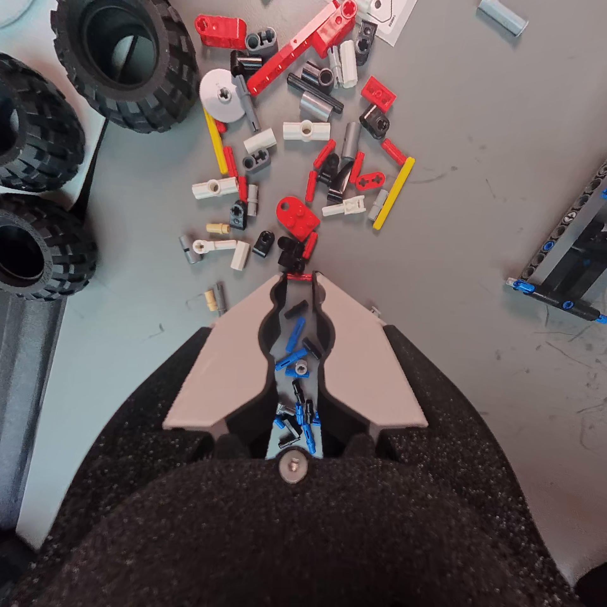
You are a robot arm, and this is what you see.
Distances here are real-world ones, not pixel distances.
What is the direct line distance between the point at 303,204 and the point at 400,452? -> Around 0.124 m
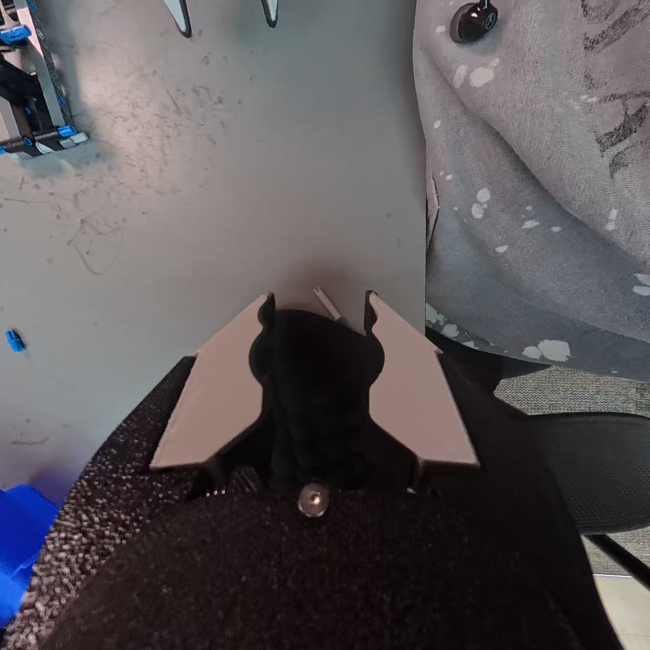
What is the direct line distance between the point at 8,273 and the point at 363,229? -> Around 0.249 m
